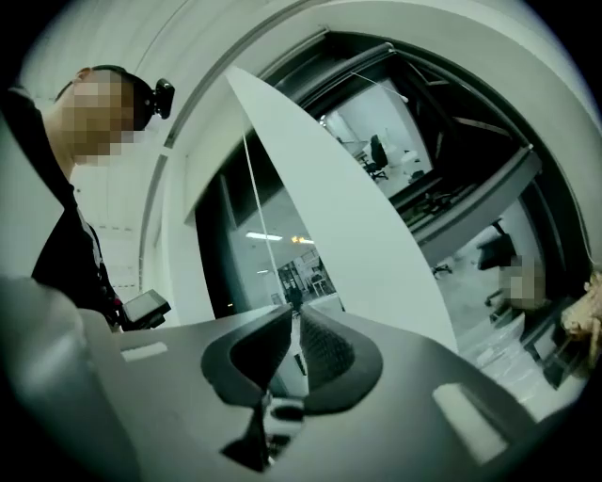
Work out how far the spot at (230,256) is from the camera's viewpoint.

939 millimetres

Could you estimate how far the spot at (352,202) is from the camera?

137 millimetres

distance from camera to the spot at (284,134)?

196 millimetres

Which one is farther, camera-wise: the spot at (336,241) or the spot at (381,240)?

the spot at (336,241)

